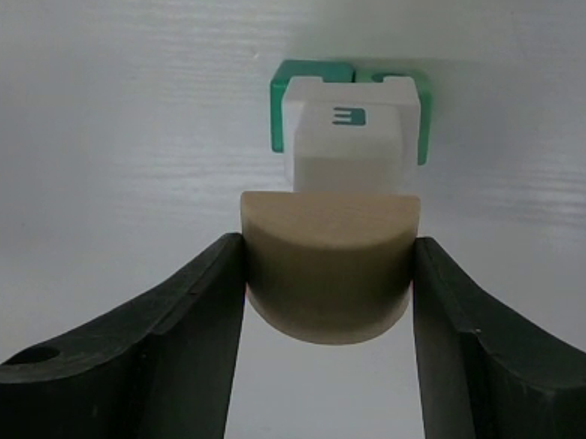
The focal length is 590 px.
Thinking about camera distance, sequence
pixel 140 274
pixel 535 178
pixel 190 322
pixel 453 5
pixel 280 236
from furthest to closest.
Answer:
pixel 140 274
pixel 535 178
pixel 453 5
pixel 280 236
pixel 190 322

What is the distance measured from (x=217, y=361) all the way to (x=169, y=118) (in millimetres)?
161

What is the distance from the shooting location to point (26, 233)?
29.8cm

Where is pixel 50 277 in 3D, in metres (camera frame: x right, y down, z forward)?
(-0.120, 0.028, 0.309)

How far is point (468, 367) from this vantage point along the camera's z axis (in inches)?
2.92

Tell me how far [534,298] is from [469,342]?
8.78 inches

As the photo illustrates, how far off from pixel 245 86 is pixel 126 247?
0.336 ft

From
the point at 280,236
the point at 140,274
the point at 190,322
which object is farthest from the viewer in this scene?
the point at 140,274

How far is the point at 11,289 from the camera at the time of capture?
31.6 centimetres

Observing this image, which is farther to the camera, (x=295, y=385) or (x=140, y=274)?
(x=295, y=385)

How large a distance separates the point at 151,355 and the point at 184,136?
0.189 m

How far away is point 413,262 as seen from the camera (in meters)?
0.139

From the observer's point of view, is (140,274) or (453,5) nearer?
(453,5)

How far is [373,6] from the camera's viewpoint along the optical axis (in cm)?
22.4

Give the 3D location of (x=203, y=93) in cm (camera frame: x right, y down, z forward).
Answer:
(-3.7, -5.3, 25.1)

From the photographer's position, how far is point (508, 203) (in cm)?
25.9

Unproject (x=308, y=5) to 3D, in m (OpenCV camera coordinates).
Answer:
(0.006, -0.085, 0.228)

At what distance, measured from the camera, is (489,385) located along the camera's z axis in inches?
2.55

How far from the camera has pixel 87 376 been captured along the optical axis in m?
0.066

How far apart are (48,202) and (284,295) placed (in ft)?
0.610

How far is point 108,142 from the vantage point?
0.268 metres

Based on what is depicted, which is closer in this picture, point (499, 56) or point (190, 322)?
point (190, 322)

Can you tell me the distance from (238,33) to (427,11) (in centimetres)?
7.6
